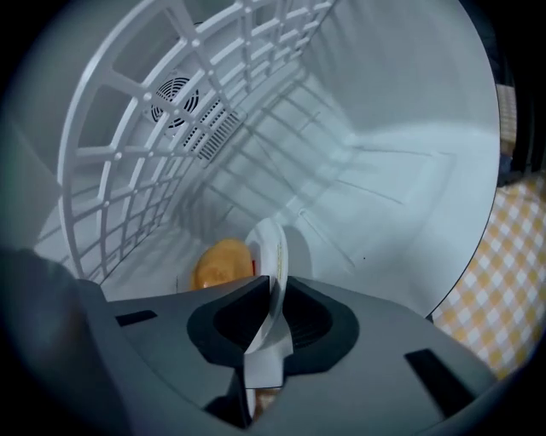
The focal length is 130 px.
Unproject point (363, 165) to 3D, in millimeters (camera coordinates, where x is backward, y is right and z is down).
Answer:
(-144, 117, -66)

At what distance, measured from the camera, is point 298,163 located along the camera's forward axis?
202mm

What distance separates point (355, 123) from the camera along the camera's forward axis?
0.549ft

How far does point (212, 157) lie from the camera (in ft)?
0.590

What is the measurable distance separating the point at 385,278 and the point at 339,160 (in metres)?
0.185

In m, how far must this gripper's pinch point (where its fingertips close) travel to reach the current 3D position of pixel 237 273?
0.030

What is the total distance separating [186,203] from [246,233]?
12.0 centimetres

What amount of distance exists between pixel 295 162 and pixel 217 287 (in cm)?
19.8

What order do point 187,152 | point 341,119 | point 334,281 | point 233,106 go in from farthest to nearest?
point 341,119
point 233,106
point 187,152
point 334,281

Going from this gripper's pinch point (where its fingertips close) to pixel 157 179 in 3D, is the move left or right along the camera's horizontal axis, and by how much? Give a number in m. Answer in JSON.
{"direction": "left", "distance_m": 0.108}

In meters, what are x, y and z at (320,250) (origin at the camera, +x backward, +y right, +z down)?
(-0.128, 0.048, 0.037)

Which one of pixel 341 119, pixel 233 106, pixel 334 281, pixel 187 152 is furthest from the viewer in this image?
pixel 341 119

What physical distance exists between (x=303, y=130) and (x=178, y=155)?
17.7 cm

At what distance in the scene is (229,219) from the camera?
0.223 m

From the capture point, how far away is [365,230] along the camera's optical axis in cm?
10.2

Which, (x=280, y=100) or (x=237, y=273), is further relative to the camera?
(x=280, y=100)

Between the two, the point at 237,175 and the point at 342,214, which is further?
the point at 237,175

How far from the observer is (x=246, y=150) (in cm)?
18.4

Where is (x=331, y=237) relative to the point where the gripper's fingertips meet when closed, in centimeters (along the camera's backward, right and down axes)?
(-2.1, 6.6, -3.1)

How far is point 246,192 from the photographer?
209mm

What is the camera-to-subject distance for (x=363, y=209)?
116 millimetres

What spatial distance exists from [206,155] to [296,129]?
0.145 m

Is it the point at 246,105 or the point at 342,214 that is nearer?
the point at 342,214

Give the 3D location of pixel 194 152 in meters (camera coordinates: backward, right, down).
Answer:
(-0.140, -0.102, -0.081)

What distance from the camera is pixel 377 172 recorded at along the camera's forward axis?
121mm

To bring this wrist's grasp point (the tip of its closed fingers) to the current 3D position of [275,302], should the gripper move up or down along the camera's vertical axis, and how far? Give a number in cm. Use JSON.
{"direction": "down", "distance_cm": 2.0}

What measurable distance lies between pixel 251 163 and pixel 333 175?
12.9 cm
